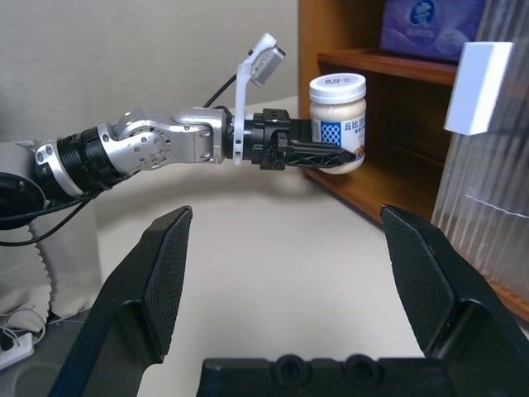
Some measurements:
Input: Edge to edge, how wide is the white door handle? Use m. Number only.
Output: 0.028
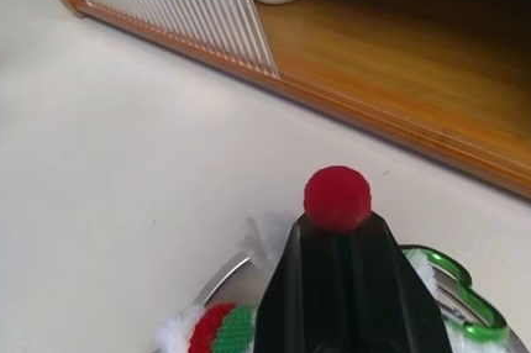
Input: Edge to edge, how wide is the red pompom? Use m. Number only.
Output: 0.013
